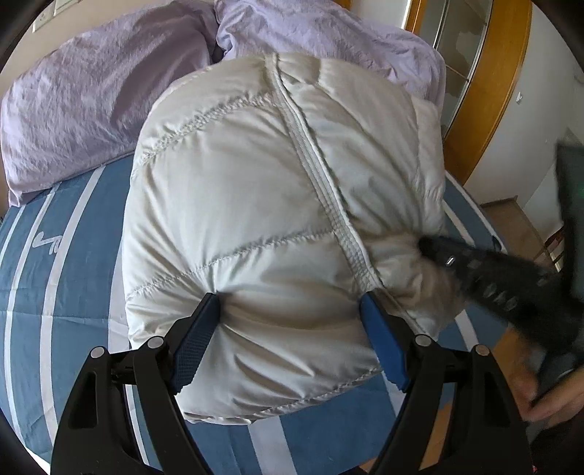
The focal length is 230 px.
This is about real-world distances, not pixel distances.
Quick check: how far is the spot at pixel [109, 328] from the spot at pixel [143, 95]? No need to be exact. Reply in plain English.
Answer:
368 millimetres or so.
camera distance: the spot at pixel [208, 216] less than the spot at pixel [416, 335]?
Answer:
No.
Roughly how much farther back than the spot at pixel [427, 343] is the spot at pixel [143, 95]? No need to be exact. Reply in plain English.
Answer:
It's 205 millimetres deeper.
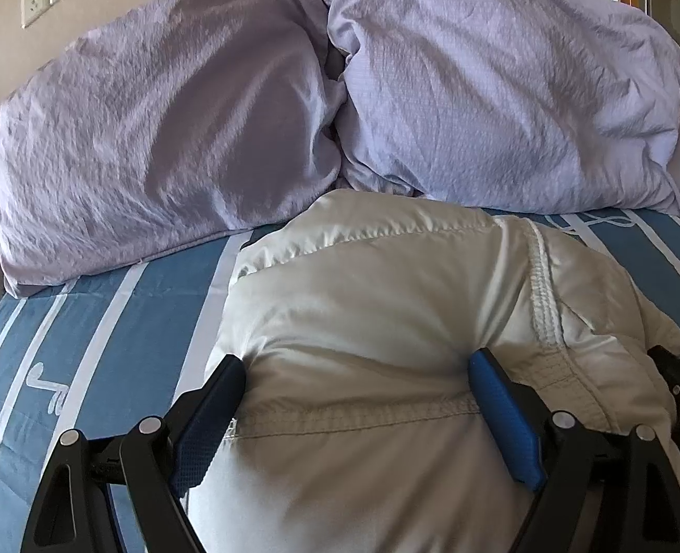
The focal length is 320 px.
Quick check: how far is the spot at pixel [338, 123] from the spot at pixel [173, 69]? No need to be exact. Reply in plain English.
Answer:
188 millimetres or so.
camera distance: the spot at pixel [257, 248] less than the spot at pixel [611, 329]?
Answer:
No.
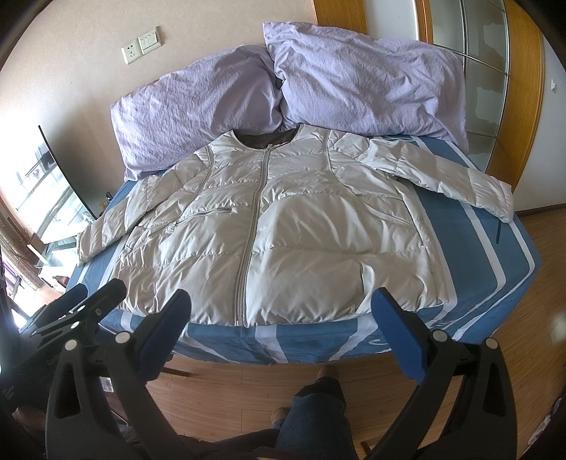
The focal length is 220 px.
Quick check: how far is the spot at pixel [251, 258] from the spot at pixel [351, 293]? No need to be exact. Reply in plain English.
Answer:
123 millimetres or so.
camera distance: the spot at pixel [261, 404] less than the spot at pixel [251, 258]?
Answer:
No.
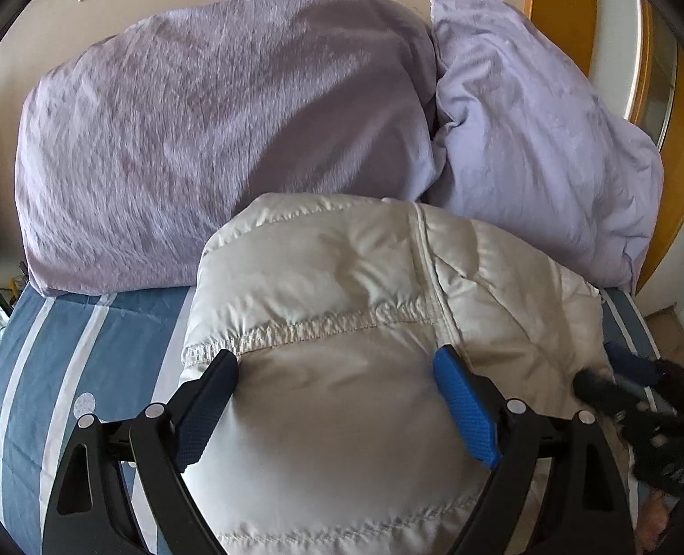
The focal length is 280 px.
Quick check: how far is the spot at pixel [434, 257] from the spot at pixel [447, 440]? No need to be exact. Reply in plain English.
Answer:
91 millimetres or so.
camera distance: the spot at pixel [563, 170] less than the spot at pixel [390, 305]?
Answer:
No.
